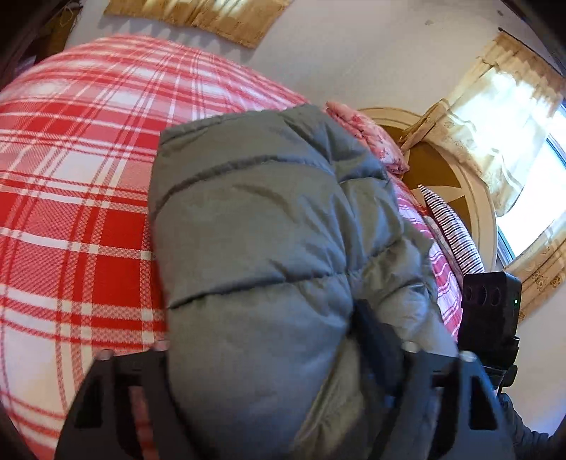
What is the distance between the spot at pixel (220, 103) and the spot at pixel (138, 270), measured point to point? (in centimeters) My estimate is 39.4 centimetres.
Pick the farther one: the spot at pixel (260, 397) or the spot at pixel (138, 115). The spot at pixel (138, 115) is the more distant one.
Depth reading at the spot at pixel (138, 270)? (in centimeters) About 12.1 centimetres from the camera.
does the camera sit more than 290 centimetres from the spot at pixel (325, 90)
Write 1 for yes and 0 for no. 0
which is nearer, the spot at pixel (220, 103) or the spot at pixel (297, 247) The spot at pixel (297, 247), by the look of it.
Length of the straight line joining the spot at pixel (325, 90) and the spot at pixel (186, 172)? (in centimeters) roughly 259.7 centimetres
